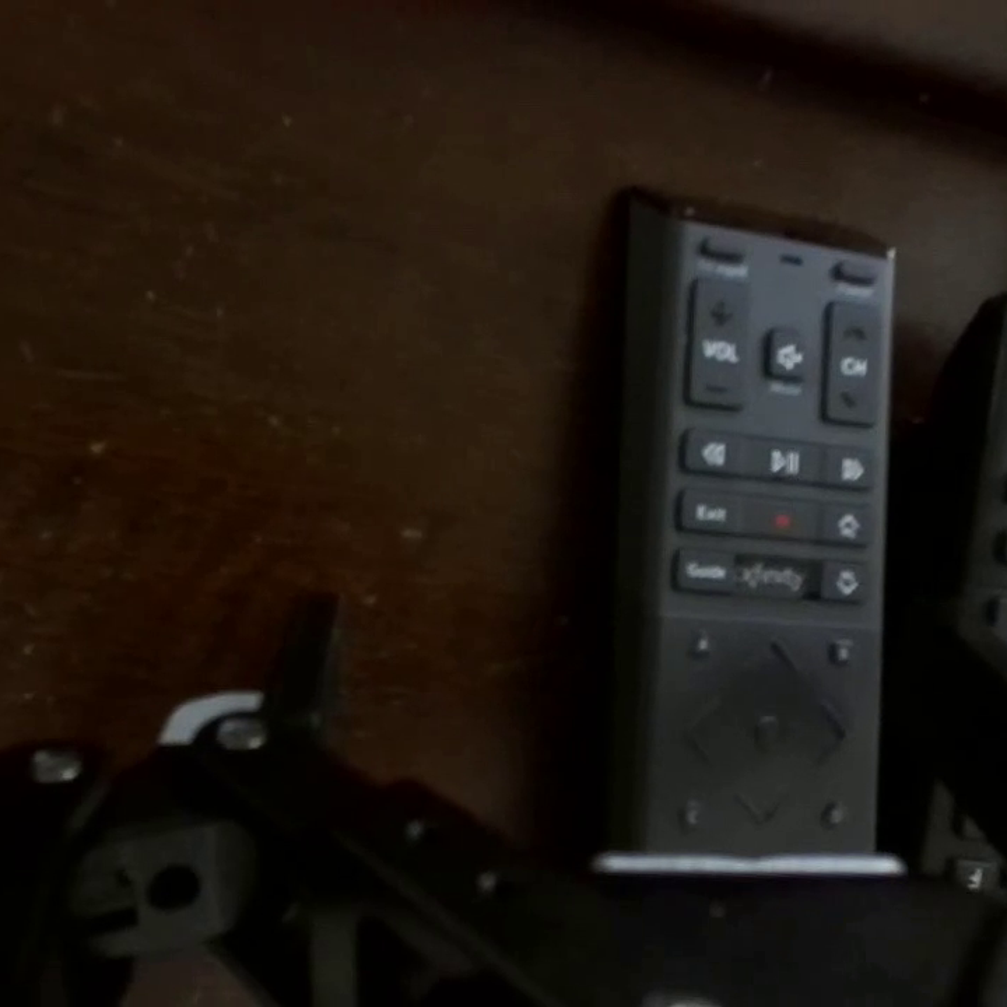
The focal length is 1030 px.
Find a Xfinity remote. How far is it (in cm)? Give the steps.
Location: (757, 302)
Endpoints: (620, 523), (883, 531)
Span in pixels = √((883 − 620)² + (531 − 523)²) = 263 px
Actual span ≈ 4.2 cm
Depth = focal length × actual span / span in pixels = 1030 × 4.2 / 263 = 16.4 cm
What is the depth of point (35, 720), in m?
0.149
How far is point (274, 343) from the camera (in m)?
0.158
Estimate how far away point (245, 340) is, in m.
0.157
